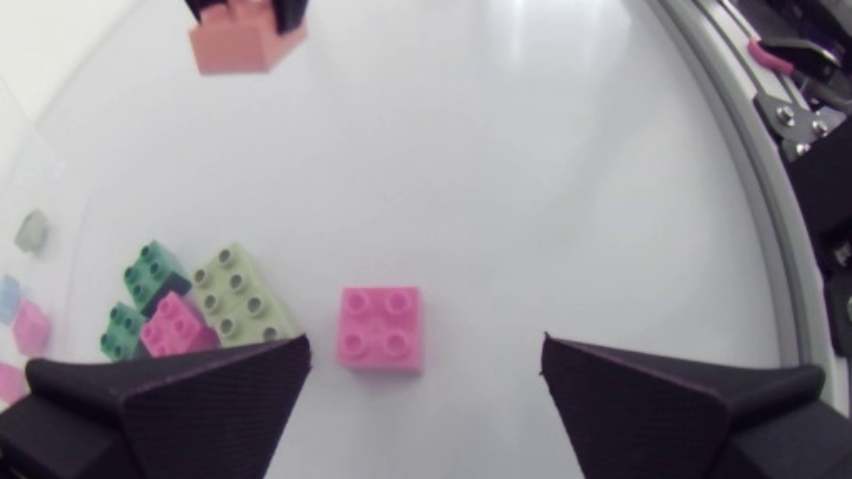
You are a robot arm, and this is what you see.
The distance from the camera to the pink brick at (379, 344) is 5.4 inches.
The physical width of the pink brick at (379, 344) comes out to 1.2 inches.
